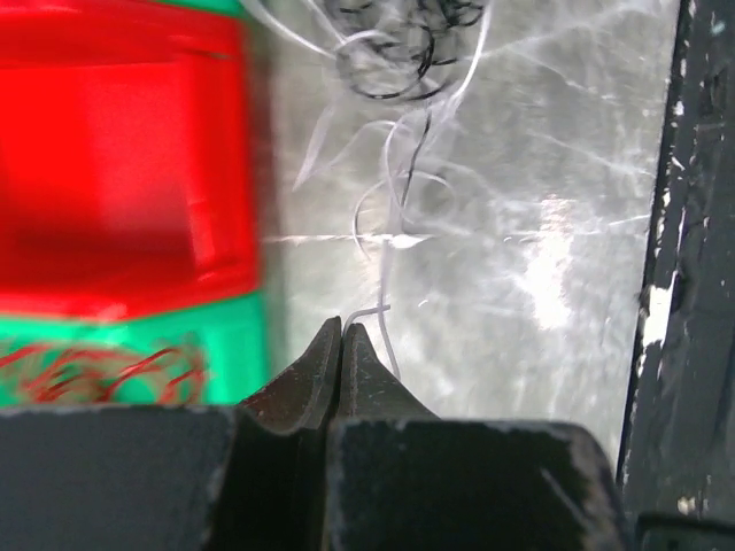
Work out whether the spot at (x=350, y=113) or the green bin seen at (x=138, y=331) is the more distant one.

spot at (x=350, y=113)

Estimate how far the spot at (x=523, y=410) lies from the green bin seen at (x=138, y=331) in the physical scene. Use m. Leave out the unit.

0.196

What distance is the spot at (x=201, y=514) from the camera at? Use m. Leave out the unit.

0.031

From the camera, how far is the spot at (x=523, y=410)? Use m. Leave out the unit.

0.244

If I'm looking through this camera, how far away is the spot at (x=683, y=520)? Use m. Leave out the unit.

0.243

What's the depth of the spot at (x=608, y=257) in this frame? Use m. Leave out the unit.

0.215

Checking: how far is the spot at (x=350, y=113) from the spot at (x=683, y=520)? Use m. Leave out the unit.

0.280

